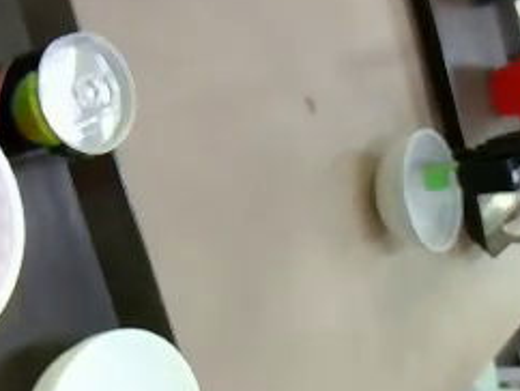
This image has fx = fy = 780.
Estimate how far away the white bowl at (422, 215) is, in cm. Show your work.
True size ~ 10.7 cm
Opposite edges: (404, 138), (431, 250)
Size in the image = sqrt((431 - 404)**2 + (250 - 138)**2) = 115 px
Depth = focal length * true size / size in the image = 780 * 10.7 / 115 = 72.6 cm
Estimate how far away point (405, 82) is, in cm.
78.2
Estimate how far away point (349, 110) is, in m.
0.69
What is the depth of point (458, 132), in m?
0.83
